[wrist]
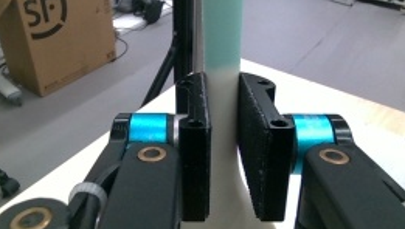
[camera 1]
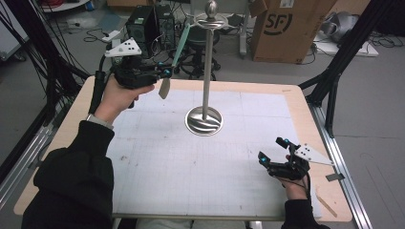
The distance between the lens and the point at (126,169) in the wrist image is 6 centimeters.
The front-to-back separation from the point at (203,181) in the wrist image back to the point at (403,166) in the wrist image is 42 centimeters.
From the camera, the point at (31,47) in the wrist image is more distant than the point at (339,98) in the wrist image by 87 centimeters.
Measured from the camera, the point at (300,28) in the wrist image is 250 centimeters away.
